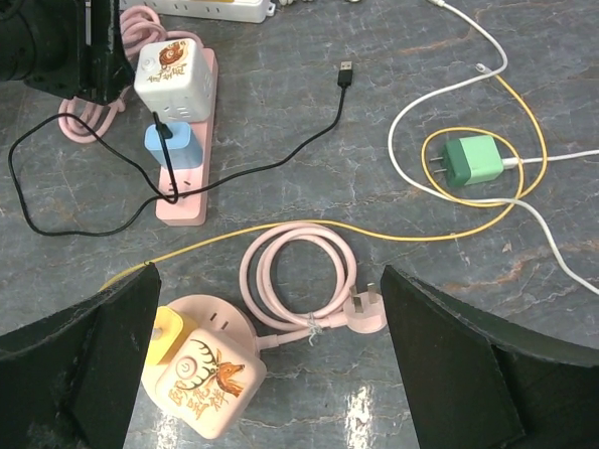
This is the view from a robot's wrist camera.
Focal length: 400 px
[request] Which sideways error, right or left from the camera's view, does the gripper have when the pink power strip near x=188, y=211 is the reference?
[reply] right
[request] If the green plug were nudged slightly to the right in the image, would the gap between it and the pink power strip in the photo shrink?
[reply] no
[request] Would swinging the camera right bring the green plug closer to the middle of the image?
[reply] yes
